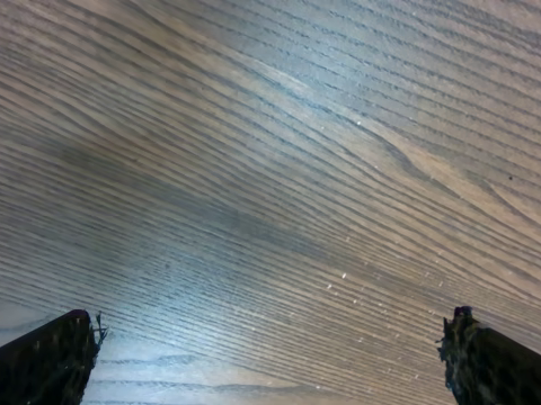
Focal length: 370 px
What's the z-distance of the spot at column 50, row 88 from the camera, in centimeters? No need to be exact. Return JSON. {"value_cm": 17}
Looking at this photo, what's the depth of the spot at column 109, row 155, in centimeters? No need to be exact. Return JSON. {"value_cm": 18}
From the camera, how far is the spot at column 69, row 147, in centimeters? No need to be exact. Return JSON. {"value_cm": 17}
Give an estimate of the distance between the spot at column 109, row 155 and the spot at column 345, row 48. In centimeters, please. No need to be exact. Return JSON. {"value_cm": 13}
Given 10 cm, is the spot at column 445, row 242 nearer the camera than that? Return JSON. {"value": false}
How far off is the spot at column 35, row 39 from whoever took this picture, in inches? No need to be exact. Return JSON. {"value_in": 6}
